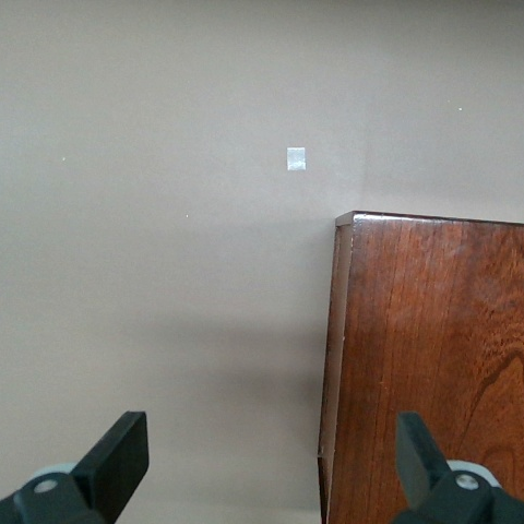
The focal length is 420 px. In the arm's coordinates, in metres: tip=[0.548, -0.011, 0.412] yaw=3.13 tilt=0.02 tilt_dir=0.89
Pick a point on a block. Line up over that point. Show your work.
Block: pixel (486, 328)
Where the gripper would land: (295, 281)
Error right in the picture ≈ 0.174 m
Error up in the picture ≈ -0.017 m
Picture right, in the arm's axes = (cos(yaw), sin(yaw)) = (cos(3.13), sin(3.13)) = (-1.000, 0.012)
Picture up, in the arm's axes = (-sin(yaw), cos(yaw)) = (-0.012, -1.000)
Move = error right × picture right + error up × picture up = 0.174 × (-1.000, 0.012) + (-0.017) × (-0.012, -1.000) = (-0.174, 0.019) m
Goal = tip + move = (0.548, -0.011) + (-0.174, 0.019) = (0.374, 0.008) m
Distance to move = √((-0.174)² + 0.019²) = 0.175 m
Already lined up (within 0.02 m)? 0.175 ≥ 0.02, so no
